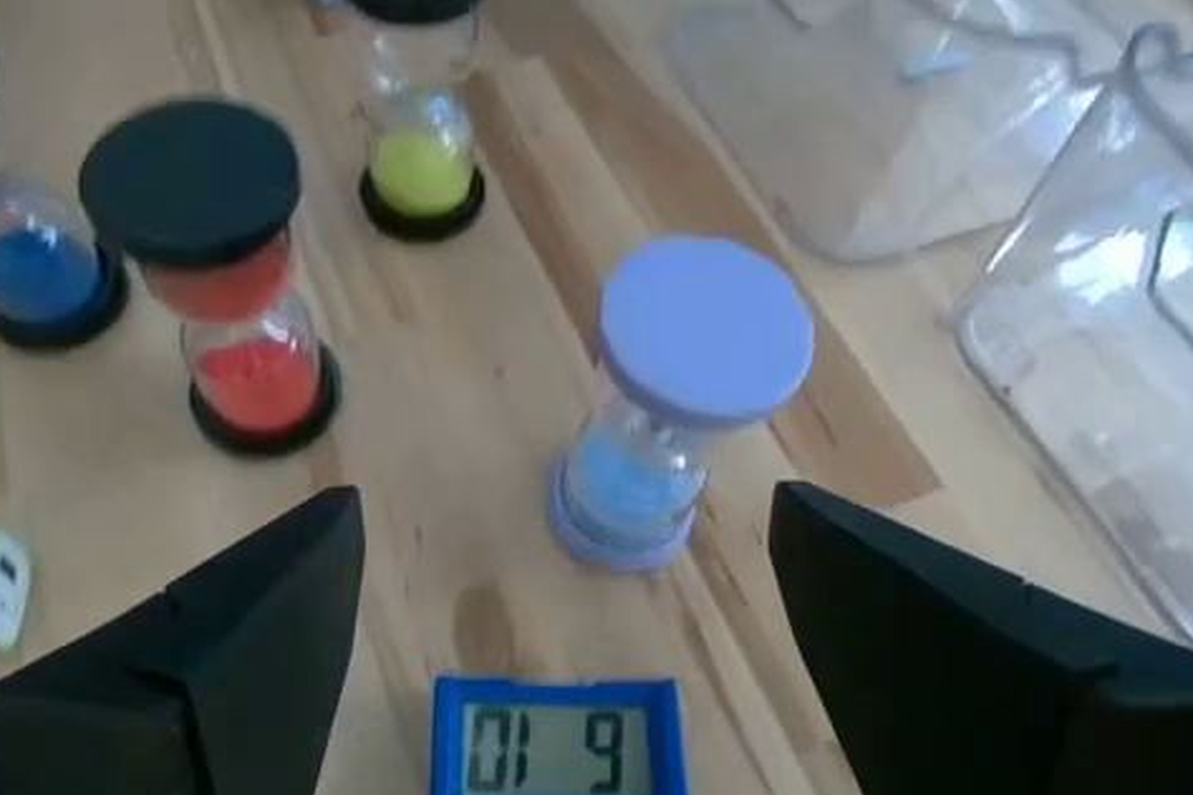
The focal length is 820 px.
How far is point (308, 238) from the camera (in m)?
0.29
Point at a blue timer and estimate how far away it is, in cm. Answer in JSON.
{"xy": [561, 745], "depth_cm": 20.2}
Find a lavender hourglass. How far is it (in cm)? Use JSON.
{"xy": [674, 400], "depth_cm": 15.8}
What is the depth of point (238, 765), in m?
0.07
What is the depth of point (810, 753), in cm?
21.6
